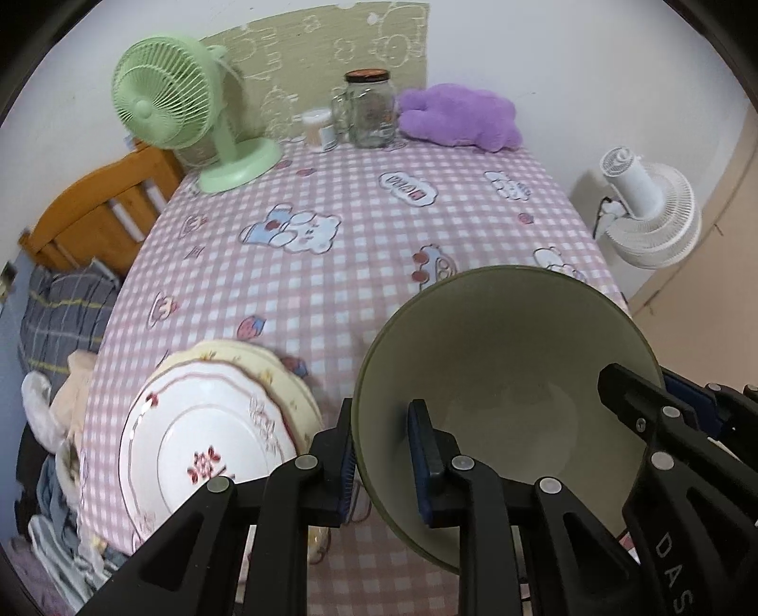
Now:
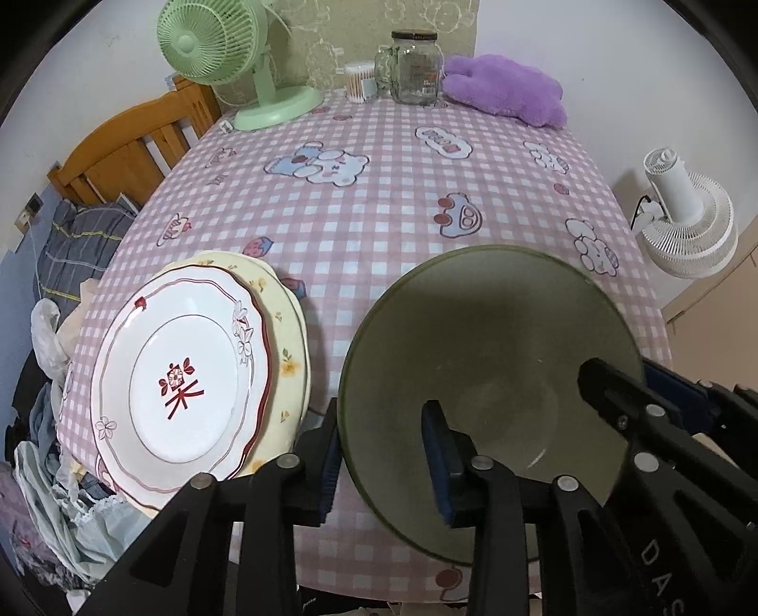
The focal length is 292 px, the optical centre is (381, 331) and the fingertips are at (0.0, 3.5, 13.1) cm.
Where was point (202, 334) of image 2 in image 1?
[219, 423]
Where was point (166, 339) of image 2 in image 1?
[184, 430]
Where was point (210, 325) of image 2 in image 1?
[226, 415]
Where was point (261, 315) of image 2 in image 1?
[278, 408]
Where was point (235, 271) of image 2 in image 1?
[241, 363]
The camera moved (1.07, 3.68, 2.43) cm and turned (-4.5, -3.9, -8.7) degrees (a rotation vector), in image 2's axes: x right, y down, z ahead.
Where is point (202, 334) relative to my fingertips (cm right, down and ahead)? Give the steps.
In image 1: (219, 423)
Lens distortion: too large to triangulate
Depth by eye ≈ 18.9 cm
Right of the camera ≈ -13.5 cm
Down from the camera ≈ 0.2 cm
From the fingertips = (right, down, depth) - fingertips = (-13.5, 0.2, 18.9) - (0.0, 3.5, 13.1) = (-13.5, -3.3, 5.8) cm
Between the fingers? no
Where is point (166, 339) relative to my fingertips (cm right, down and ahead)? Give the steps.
In image 1: (184, 430)
Lens distortion: large, but it has little effect on this depth
Corrected for the turn = (184, 430) rotated by (4.5, 3.9, 8.7) degrees = (205, 374)
Disparity in x = 205 - 166 = 39 px
Pixels from centre = 205 - 381 = -176 px
Depth = (focal length · move right - pixels from centre · move ahead) / disparity = (292 · 1.07 - (-176) · 2.43) / 39 = (312.44 - (-427.68)) / 39 = 740.12 / 39 = 19.0 cm
Right of the camera ≈ -17.6 cm
Down from the camera ≈ 0.6 cm
From the fingertips = (right, down, depth) - fingertips = (-17.6, 0.6, 19.0) - (0.0, 3.5, 13.1) = (-17.6, -2.9, 5.9) cm
Between the fingers? no
